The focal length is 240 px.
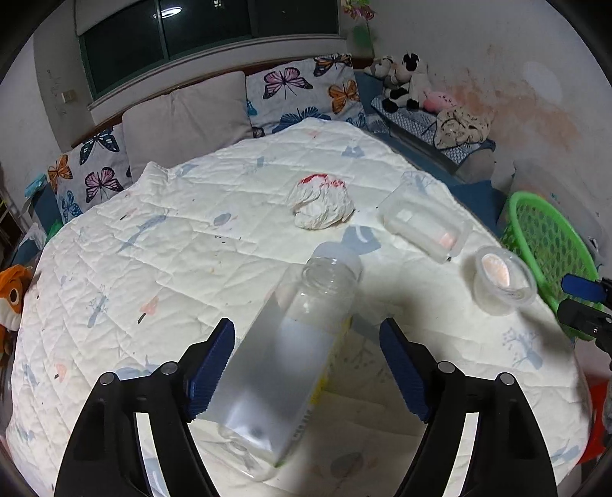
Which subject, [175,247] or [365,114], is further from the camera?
[365,114]

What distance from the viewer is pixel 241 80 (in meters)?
0.750

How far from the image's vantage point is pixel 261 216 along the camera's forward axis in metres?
0.258

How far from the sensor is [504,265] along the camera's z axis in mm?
161

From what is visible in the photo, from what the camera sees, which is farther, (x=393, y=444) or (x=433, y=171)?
(x=433, y=171)

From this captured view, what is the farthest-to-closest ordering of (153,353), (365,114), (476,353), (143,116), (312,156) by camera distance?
(365,114), (143,116), (312,156), (153,353), (476,353)

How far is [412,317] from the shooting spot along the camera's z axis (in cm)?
17.0

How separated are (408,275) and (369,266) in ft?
0.120

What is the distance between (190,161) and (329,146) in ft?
0.846

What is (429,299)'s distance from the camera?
178mm

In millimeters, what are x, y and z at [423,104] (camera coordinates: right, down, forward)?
(568, -753, 847)

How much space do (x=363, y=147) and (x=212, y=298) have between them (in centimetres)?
32.7

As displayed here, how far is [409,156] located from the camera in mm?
944

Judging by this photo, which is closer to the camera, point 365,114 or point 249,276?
point 249,276

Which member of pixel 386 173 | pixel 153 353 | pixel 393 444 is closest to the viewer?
pixel 393 444

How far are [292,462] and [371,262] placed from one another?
0.175m

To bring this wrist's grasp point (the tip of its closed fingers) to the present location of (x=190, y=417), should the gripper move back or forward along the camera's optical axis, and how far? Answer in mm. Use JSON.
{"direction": "back", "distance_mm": 71}

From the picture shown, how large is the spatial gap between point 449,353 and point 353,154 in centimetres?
30.8

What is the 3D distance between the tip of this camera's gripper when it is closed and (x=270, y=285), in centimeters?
7.6

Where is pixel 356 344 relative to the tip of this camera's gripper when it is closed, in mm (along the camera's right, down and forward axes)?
(38, 27, 31)

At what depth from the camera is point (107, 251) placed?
25.1 cm

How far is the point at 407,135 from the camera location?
98.1cm

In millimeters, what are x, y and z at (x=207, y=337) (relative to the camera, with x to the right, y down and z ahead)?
(-80, 62, 173)

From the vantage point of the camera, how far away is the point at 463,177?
779mm

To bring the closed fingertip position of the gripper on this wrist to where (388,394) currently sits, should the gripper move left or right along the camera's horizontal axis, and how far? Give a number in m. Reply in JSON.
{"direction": "right", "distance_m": 0.057}

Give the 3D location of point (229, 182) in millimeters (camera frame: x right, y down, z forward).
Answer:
(-109, -111, 313)
